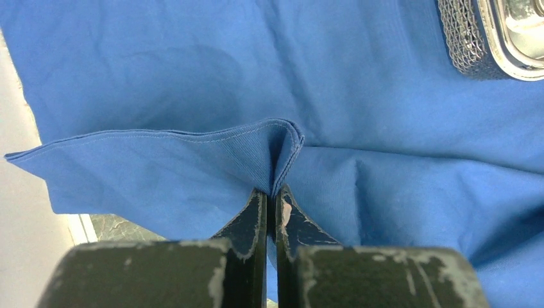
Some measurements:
Operator: Quick one: depth of pixel (242, 72) in cm?
Robot: 26.7 centimetres.
Operator: Can you tell if pixel (340, 178) is more than 10 centimetres away from the camera? Return a boolean.
Robot: True
Operator: distance camera pixel (500, 169)
Report lengths in cm.
Robot: 24.2 centimetres.
Operator: Tell me how far into the scene pixel (288, 110) sits, measured from the camera. Report lengths in cm.
Robot: 26.5 centimetres.
Operator: How far away does pixel (129, 33) sit from the point where this was shot in cm?
Robot: 27.9 centimetres.
